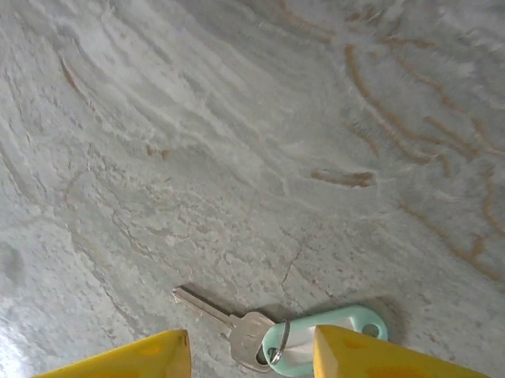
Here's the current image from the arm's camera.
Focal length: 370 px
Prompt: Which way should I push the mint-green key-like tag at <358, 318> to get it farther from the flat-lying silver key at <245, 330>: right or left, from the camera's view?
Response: Right.

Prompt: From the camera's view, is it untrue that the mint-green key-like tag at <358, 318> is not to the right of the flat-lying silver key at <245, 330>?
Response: Yes.

